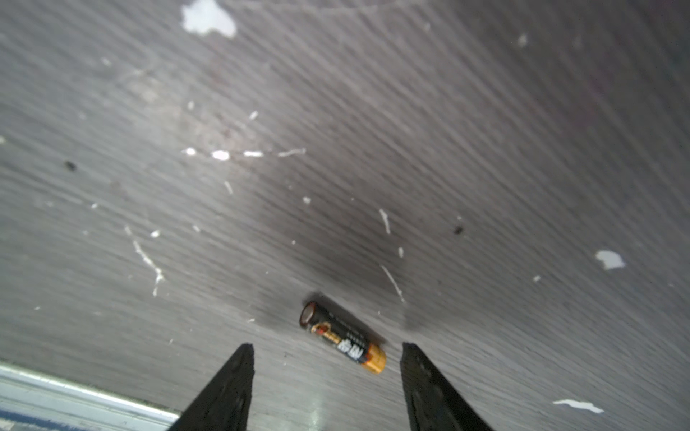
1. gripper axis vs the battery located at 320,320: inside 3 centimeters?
yes
